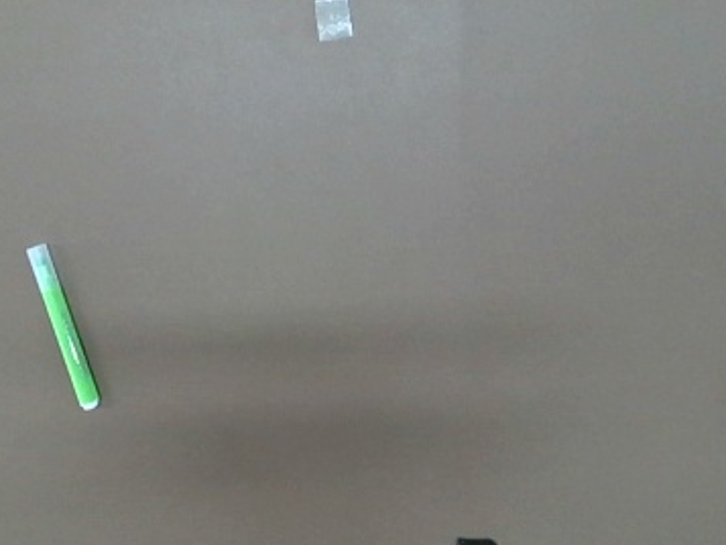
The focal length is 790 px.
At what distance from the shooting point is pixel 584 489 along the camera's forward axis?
2.068 feet

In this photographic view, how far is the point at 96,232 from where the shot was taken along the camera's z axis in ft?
1.867

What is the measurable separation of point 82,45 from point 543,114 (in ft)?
1.095

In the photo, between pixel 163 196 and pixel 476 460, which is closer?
pixel 163 196

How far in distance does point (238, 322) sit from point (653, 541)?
0.365 m

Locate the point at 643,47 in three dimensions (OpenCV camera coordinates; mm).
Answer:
(194, -157, 572)

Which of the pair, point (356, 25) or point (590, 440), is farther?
point (590, 440)

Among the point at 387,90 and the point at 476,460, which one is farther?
the point at 476,460

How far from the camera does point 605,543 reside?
25.18 inches

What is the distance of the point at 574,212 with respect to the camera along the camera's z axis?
1.937ft

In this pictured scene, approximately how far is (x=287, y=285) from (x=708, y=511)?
368 millimetres

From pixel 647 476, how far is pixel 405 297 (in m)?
0.234

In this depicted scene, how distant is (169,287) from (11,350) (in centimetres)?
13.5

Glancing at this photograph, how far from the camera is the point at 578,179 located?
23.08 inches

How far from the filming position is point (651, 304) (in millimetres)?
607

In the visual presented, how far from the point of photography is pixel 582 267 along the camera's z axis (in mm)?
598

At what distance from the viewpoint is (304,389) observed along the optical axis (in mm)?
601

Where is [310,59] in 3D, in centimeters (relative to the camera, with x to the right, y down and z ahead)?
(-3.8, -15.1, 55.7)

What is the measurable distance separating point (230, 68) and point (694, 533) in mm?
501

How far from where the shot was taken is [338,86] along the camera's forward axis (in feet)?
1.844

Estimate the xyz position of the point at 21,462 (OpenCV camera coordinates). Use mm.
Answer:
(-270, 151, 598)
